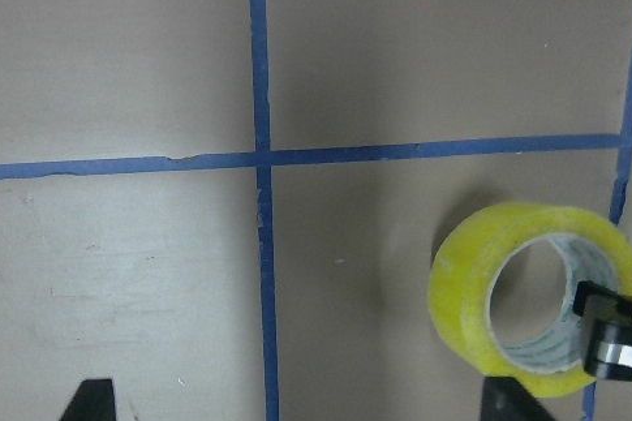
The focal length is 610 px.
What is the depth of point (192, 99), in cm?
38.1
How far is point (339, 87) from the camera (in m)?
0.381
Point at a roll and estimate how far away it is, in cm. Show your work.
Pixel: (597, 253)
Edge pixels: (482, 371), (578, 208)
Apparent span = sqrt((578 - 482)**2 + (371 - 208)**2) = 189 px
Actual span ~ 10.7 cm
Depth = focal length * actual span / apparent span = 610 * 10.7 / 189 = 34.5 cm
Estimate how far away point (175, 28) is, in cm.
36.8
